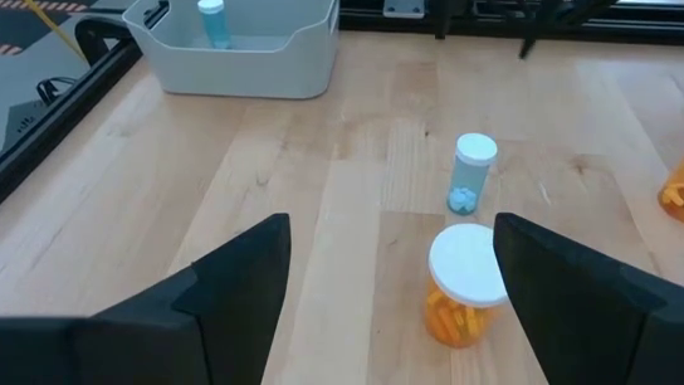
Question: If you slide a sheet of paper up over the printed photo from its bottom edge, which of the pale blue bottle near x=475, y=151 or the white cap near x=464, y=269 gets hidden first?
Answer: The white cap.

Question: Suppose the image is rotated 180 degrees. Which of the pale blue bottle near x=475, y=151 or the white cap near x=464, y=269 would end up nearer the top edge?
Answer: The white cap.

